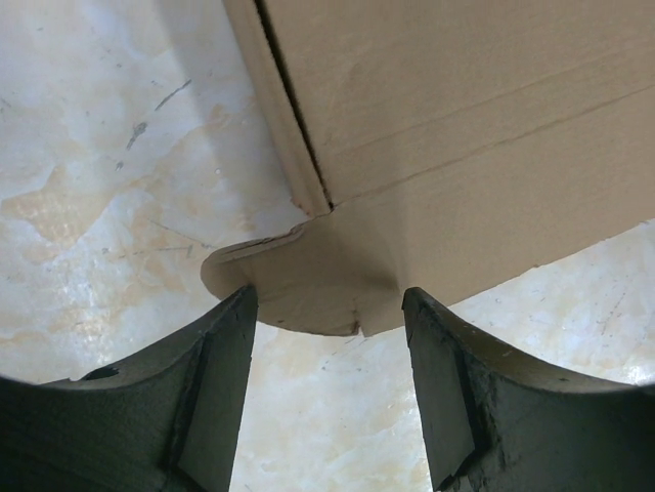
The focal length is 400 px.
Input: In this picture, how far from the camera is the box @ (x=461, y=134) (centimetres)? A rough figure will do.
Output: 13 centimetres
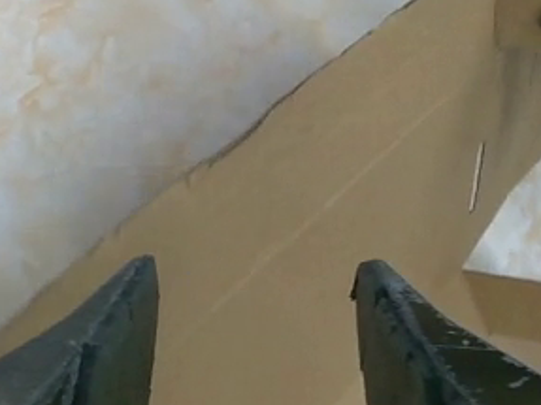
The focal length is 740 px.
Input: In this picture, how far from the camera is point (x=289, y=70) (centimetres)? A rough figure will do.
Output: 53 centimetres
